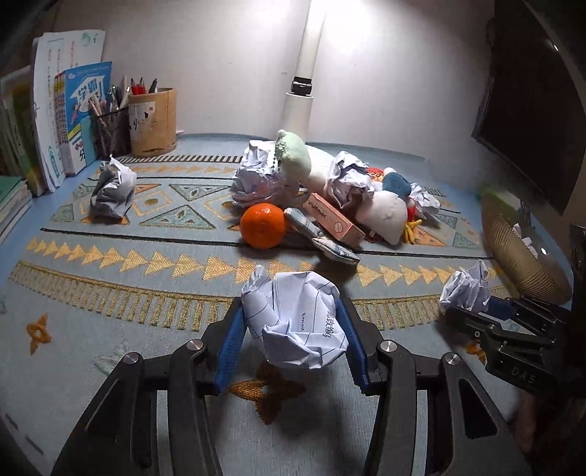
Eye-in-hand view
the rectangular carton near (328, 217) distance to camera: 0.20 m
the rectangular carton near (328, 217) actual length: 0.07 m
